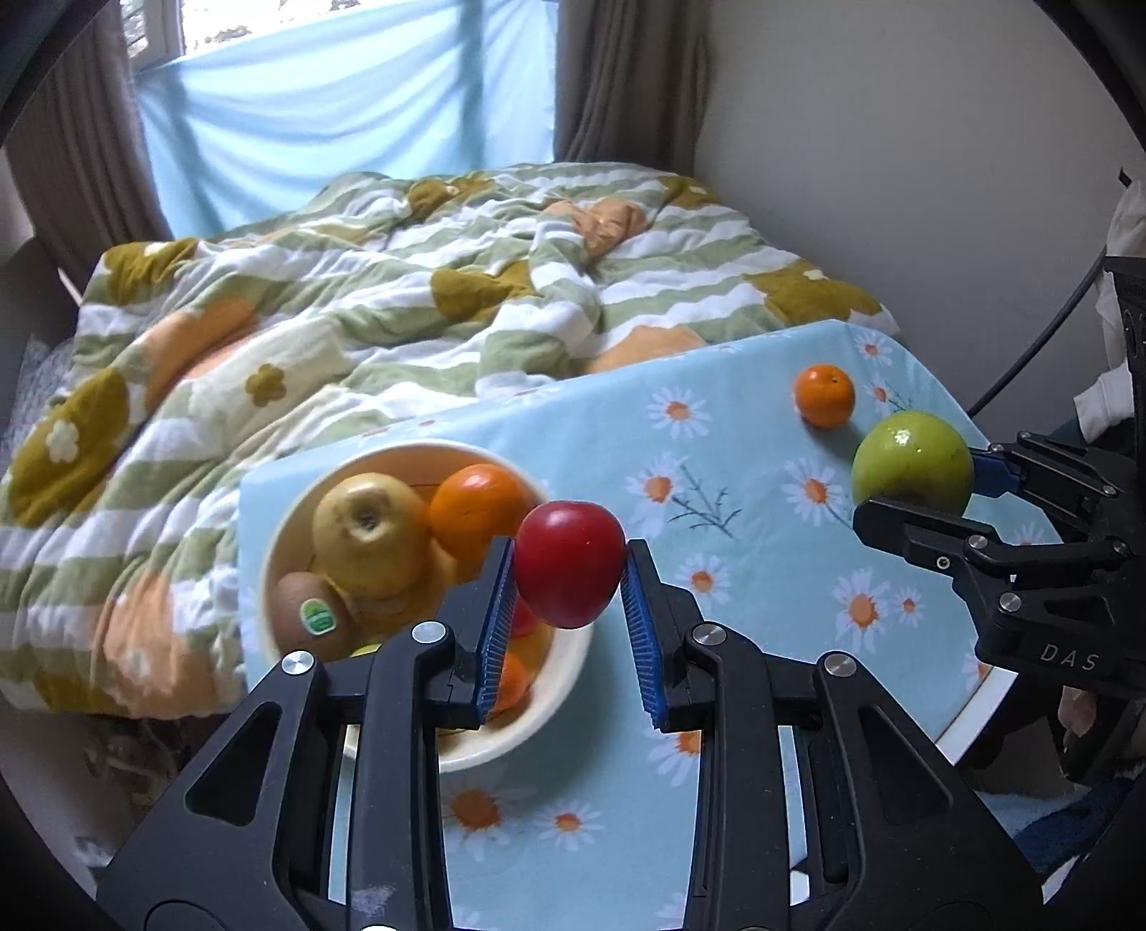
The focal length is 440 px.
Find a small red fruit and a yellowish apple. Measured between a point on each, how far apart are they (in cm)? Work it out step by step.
Small red fruit: at (569, 562), depth ≈ 10.3 cm
Yellowish apple: at (369, 533), depth ≈ 20.7 cm
Difference across the image ≈ 10.5 cm
Depth difference = 20.7 - 10.3 = 10.4 cm
Distance = √(difference across the image² + depth difference²) = √(10.5² + 10.4²) = 14.8 cm
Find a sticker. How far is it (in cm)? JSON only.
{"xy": [308, 609], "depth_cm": 19.5}
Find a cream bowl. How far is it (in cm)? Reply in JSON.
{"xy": [286, 530], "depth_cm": 23.0}
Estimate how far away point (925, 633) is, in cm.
23.5
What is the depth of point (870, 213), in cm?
72.1
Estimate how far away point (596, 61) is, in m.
0.939
